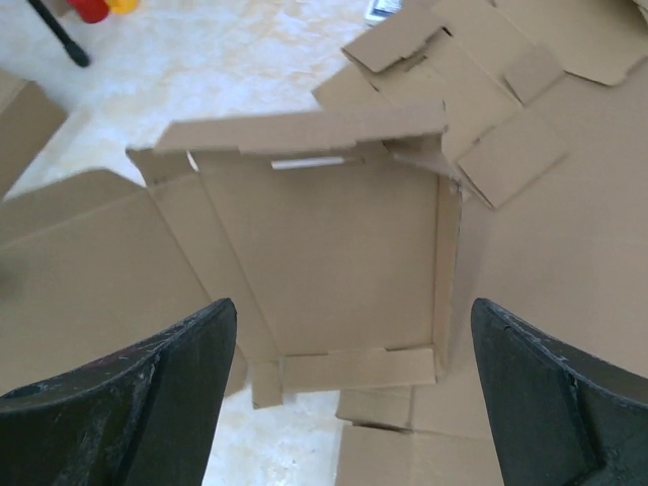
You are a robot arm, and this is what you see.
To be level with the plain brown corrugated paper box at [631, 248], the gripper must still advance 17.0 centimetres.
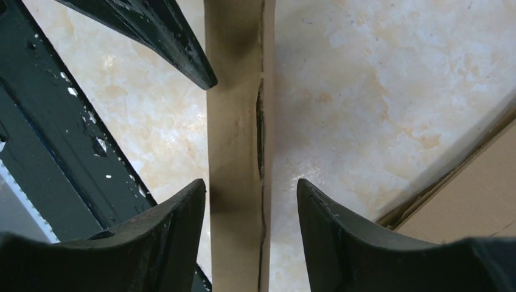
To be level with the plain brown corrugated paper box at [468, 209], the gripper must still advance 2.7 centimetres.
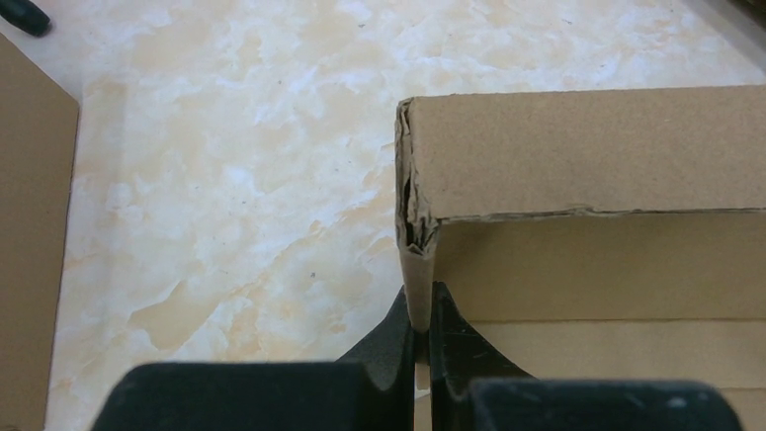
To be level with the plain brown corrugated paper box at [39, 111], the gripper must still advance 10.8 centimetres.
